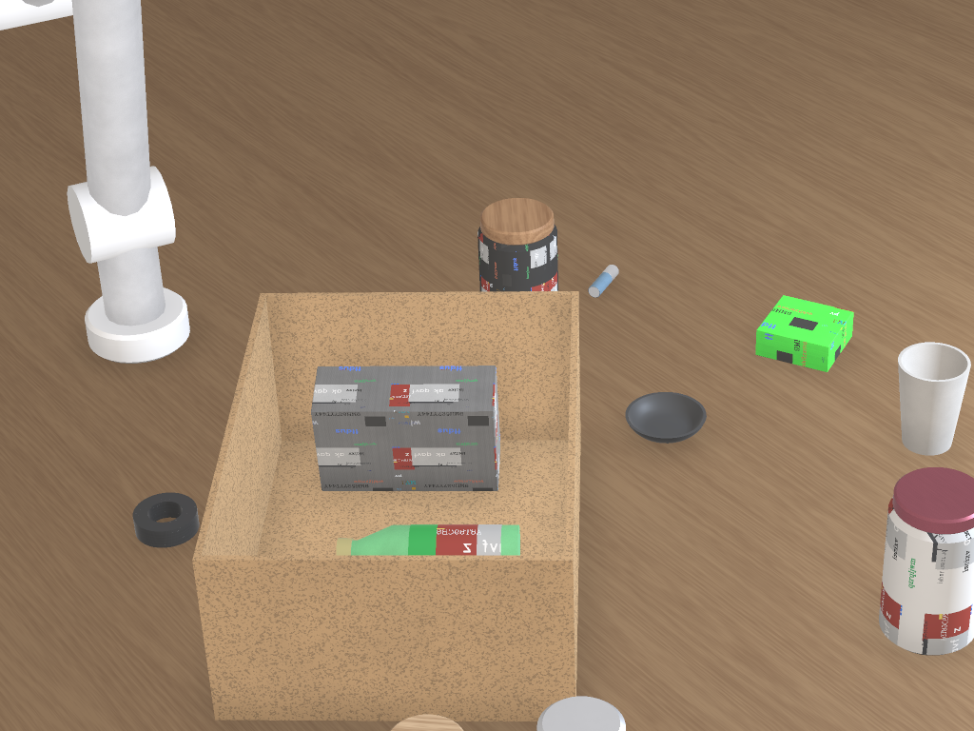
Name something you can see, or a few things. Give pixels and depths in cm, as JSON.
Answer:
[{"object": "battery", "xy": [603, 281], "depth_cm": 231.7}, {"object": "jar", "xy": [929, 563], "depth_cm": 175.6}]

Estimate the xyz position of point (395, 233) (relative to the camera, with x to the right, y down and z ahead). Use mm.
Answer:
(-105, -150, 2445)

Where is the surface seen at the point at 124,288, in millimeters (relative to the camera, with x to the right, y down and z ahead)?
(-375, -79, 2210)

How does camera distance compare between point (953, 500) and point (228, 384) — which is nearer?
point (953, 500)

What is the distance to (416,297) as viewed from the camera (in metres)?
2.009

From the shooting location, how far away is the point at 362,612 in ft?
5.611

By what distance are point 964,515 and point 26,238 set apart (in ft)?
3.945

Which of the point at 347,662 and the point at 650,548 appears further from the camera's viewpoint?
the point at 650,548

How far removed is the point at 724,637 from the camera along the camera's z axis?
1846 millimetres

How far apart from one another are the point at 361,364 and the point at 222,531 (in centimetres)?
31.9

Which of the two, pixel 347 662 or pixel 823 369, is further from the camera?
pixel 823 369

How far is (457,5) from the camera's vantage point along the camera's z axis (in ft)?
9.730

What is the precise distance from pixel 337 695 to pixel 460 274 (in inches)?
28.16

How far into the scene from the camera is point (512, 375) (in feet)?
6.733

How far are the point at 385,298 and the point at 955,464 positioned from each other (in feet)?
1.852

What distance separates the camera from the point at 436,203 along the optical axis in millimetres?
2501

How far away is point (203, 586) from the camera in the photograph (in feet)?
5.588

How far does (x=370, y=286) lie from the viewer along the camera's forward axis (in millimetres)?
2352
